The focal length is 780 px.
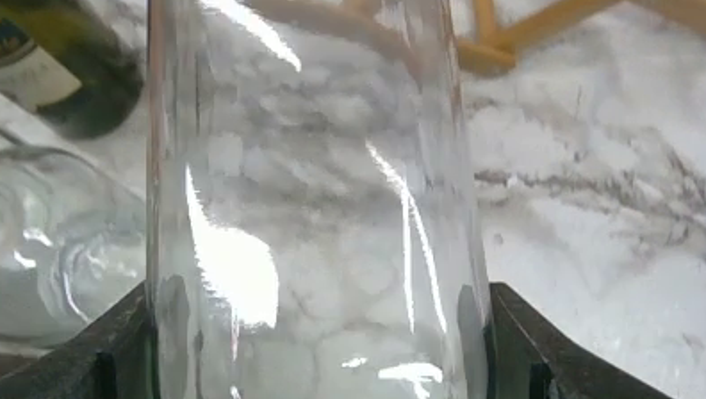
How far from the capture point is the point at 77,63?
0.429 metres

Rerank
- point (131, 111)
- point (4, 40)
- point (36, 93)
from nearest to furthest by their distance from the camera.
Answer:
point (4, 40)
point (36, 93)
point (131, 111)

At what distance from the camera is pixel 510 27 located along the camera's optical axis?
45.7 centimetres

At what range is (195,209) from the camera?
0.418 feet

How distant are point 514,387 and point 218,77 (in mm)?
72

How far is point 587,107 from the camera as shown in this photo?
0.476 m

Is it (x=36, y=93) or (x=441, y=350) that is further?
(x=36, y=93)

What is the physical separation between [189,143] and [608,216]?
0.373m

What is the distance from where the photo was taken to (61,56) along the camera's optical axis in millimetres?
415

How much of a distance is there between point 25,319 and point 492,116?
0.948ft

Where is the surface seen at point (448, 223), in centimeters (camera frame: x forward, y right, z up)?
(13.3, 1.6, -0.4)

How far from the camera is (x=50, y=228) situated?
0.353 m

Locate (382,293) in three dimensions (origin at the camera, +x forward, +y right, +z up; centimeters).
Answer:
(12.5, 0.5, -1.5)

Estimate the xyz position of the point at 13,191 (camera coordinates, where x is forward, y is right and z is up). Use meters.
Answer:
(0.325, -0.142, 0.003)

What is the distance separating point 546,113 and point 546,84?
0.019 m

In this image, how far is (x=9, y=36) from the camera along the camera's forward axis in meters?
0.376

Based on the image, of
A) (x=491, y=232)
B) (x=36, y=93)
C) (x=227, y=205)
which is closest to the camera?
(x=227, y=205)

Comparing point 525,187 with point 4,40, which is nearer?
point 4,40

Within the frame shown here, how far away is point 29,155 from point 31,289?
0.197ft

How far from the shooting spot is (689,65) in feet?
1.561

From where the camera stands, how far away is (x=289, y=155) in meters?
0.131

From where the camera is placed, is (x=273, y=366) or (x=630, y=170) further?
(x=630, y=170)

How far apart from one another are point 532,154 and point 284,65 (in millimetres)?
358
